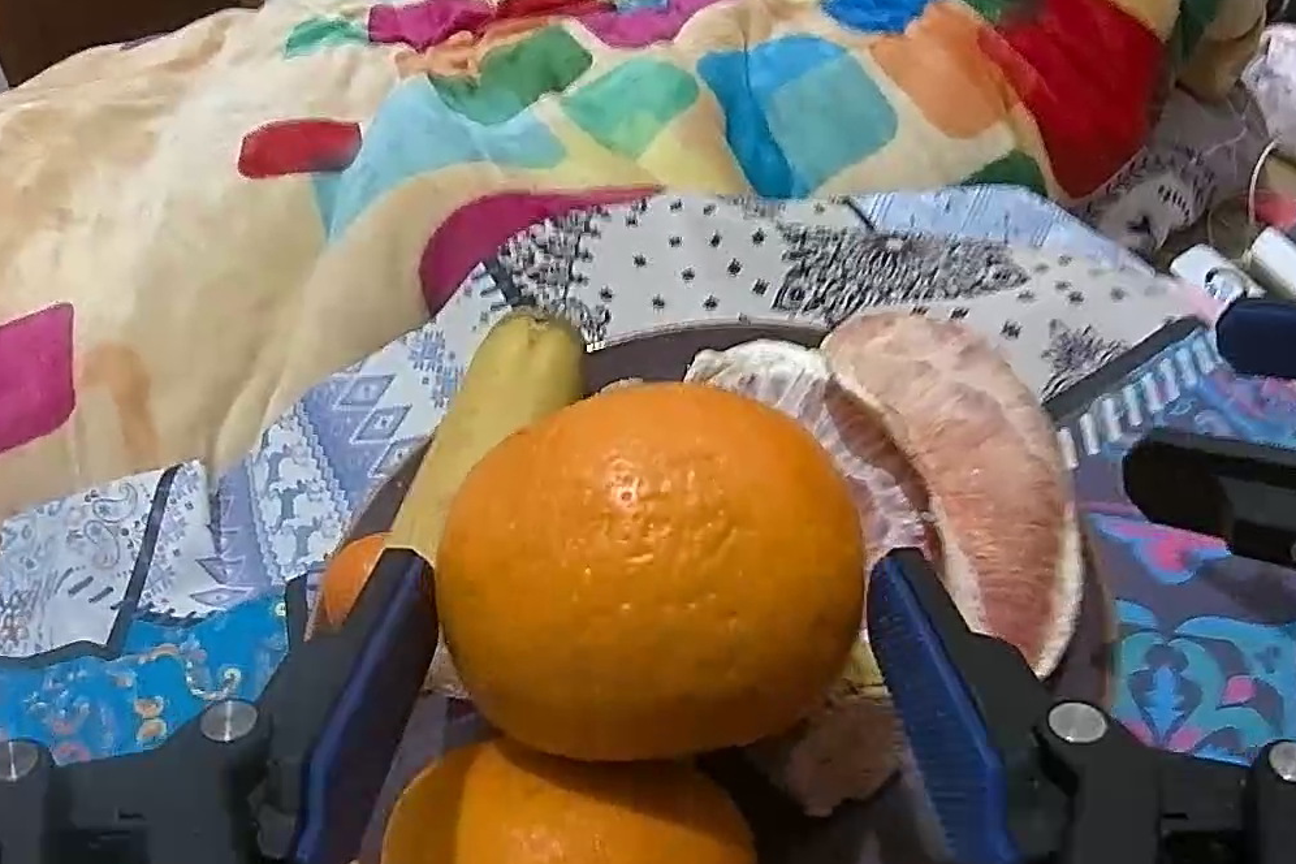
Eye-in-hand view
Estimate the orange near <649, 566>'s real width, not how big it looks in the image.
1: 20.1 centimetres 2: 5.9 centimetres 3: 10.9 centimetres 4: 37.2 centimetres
2: 5.9 centimetres
